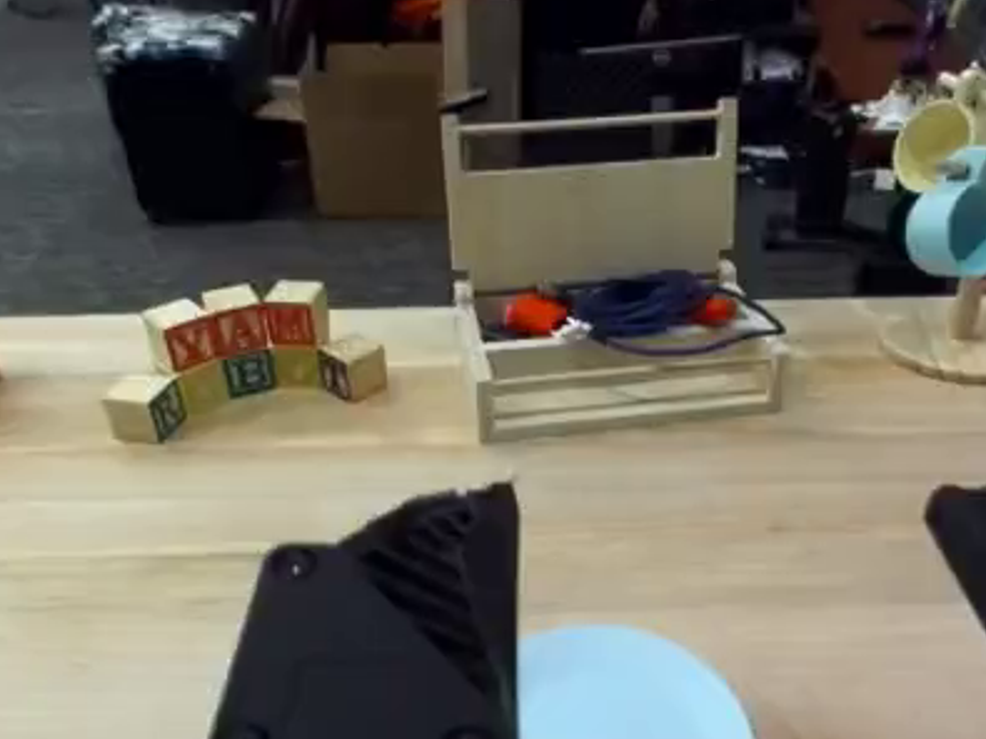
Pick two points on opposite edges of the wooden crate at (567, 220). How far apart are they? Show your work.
True size ≈ 17.9 cm
Opposite edges: (457, 281), (728, 251)
Apparent size = √((728 − 457)² + (281 − 251)²) = 273 px
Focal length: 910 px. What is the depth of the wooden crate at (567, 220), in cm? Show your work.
Distance from the camera = focal length × true size / apparent size = 910 × 17.9 / 273 = 59.7 cm
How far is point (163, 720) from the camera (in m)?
0.367
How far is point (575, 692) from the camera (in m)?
0.369
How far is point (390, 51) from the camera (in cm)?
251.8
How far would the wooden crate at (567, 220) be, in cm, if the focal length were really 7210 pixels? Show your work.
Distance from the camera = focal length × true size / apparent size = 7210 × 17.9 / 273 = 472.7 cm
